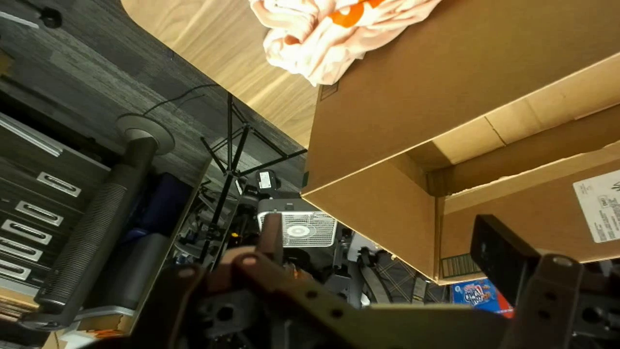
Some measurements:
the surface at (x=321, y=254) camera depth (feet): 10
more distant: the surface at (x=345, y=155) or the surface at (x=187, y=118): surface at (x=187, y=118)
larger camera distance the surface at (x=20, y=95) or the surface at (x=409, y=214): surface at (x=20, y=95)
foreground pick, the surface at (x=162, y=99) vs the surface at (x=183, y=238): surface at (x=162, y=99)
